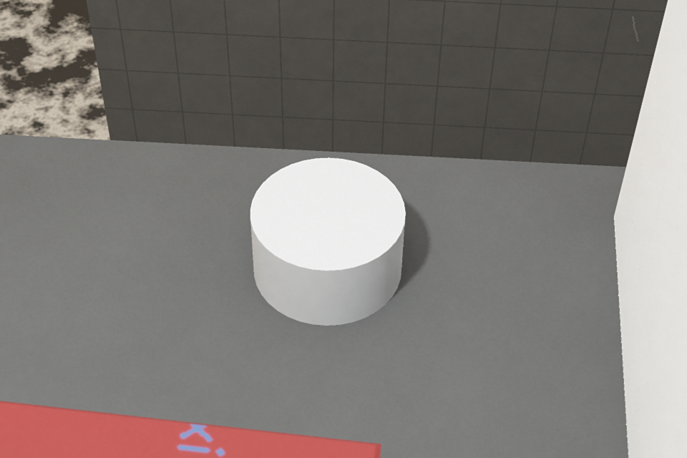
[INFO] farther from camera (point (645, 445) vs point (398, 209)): point (398, 209)
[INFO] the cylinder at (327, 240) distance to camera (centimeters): 30.2
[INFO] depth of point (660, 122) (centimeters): 28.1
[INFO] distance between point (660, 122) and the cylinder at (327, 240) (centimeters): 8.3
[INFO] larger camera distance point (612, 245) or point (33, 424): point (612, 245)
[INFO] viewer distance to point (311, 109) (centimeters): 81.0
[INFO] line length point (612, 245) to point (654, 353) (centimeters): 6.8
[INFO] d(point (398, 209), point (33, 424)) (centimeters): 13.9
